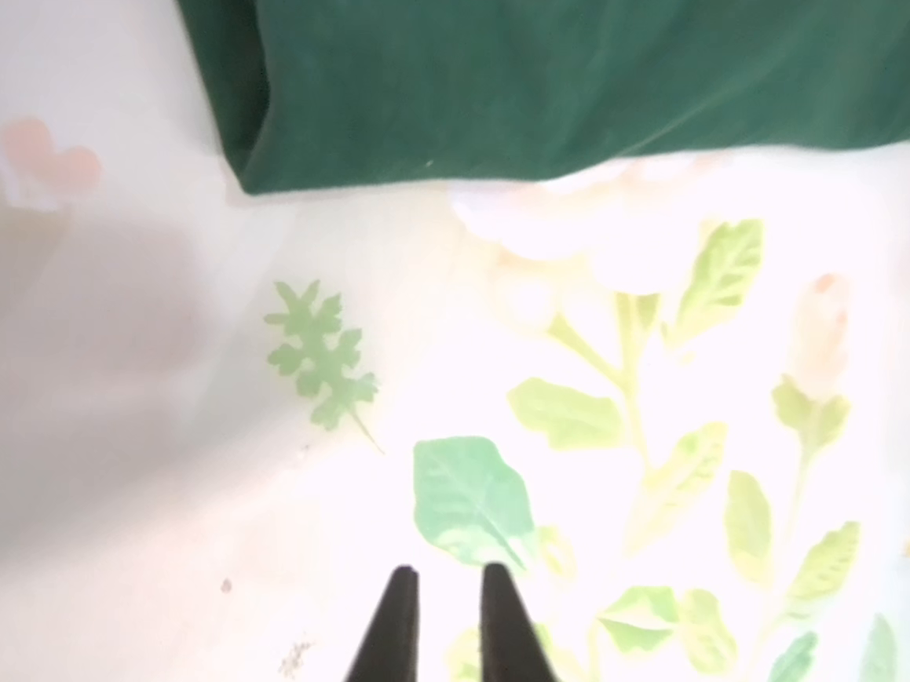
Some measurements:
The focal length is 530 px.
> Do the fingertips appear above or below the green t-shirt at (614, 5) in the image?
below
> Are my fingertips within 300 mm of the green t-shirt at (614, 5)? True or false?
true
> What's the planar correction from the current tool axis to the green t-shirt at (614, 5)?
right 39 mm, up 89 mm
